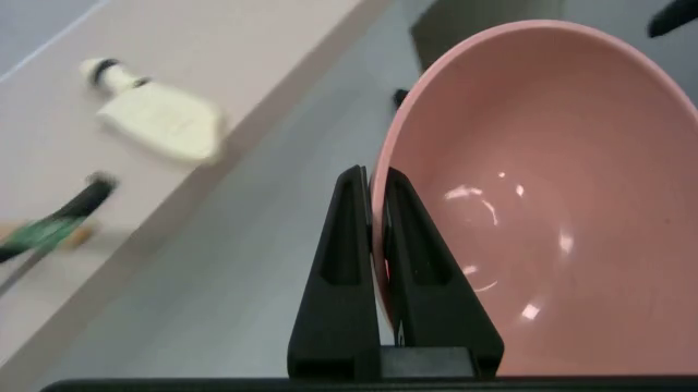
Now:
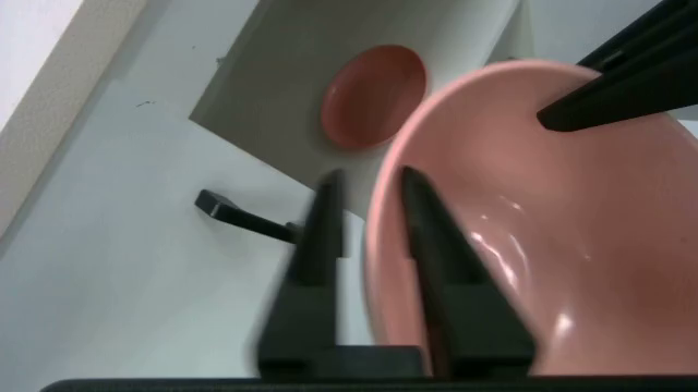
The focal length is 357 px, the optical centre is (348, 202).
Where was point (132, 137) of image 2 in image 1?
[394, 30]
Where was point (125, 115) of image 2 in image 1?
[397, 15]
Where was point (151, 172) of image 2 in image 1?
[391, 59]
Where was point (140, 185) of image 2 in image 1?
[384, 64]
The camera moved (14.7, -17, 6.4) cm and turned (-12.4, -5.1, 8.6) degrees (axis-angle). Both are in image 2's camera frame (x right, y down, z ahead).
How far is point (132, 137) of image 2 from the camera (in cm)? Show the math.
In image 1: (394, 30)
Lens distortion: small
Without the rotation = (394, 30) rotated by (12.4, 5.1, -8.6) degrees = (399, -90)
Disparity in x = 399 − 132 = 267 px
Pixels from centre = 399 − 348 = 51 px
Depth = (focal length × move right − pixels from centre × move ahead) ÷ disparity = (357 × 14.7 − 51 × 6.4) ÷ 267 = (5247.9 − 326.4) ÷ 267 = 4921.5 ÷ 267 = 18.4 cm
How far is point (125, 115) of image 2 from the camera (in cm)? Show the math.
In image 1: (397, 15)
Lens distortion: small
Without the rotation = (397, 15) rotated by (12.4, 5.1, -8.6) degrees = (400, -111)
Disparity in x = 400 − 125 = 275 px
Pixels from centre = 400 − 348 = 52 px
Depth = (focal length × move right − pixels from centre × move ahead) ÷ disparity = (357 × 14.7 − 52 × 6.4) ÷ 275 = (5247.9 − 332.8) ÷ 275 = 4915.1 ÷ 275 = 17.9 cm
